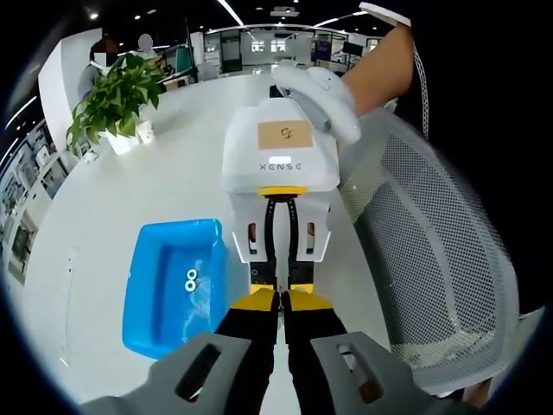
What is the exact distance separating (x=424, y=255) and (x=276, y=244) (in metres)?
0.206

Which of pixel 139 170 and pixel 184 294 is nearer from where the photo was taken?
pixel 184 294

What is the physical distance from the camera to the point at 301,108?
3.39 inches

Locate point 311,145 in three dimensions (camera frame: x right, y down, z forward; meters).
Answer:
(0.015, -0.030, 0.082)

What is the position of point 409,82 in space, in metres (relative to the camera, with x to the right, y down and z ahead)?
(0.196, -0.190, 0.172)

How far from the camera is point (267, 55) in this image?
12.380 ft

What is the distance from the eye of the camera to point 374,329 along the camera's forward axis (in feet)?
0.540

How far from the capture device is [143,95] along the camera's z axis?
34.6 cm

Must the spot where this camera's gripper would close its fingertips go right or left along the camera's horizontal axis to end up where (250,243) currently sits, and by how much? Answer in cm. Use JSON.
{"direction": "left", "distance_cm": 2.8}

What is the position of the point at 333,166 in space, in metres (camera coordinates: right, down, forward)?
(0.027, -0.021, 0.088)

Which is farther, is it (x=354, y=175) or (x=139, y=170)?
(x=139, y=170)

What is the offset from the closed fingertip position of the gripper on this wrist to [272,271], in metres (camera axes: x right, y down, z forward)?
(-0.010, -0.004, 0.035)

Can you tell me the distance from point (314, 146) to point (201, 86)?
147.7 cm

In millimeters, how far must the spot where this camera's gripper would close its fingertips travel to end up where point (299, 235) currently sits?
51

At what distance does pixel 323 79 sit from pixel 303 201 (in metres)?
0.094

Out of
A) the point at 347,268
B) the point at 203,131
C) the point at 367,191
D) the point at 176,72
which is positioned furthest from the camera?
the point at 176,72

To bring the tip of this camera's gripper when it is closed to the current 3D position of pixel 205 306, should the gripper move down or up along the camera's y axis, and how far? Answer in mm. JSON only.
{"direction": "down", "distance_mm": 60}

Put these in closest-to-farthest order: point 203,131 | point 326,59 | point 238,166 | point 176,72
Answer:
point 238,166, point 203,131, point 176,72, point 326,59

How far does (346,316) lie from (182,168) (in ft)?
1.358

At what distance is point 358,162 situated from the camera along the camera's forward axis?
12.45 inches

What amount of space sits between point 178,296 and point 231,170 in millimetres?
197

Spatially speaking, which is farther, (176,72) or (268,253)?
(176,72)

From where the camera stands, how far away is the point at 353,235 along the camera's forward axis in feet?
0.836

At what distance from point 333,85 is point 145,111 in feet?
4.095

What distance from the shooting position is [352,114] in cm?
8.2

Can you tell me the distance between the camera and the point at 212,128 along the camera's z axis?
494 millimetres

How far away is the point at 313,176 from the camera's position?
0.282 feet
